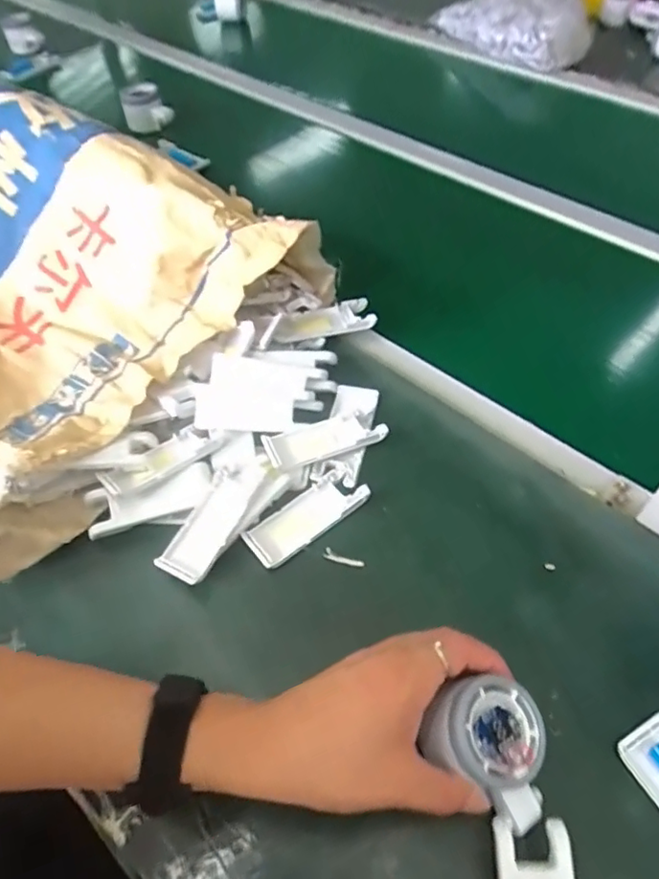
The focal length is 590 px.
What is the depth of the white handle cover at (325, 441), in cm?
50.3
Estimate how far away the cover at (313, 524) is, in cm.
47.1
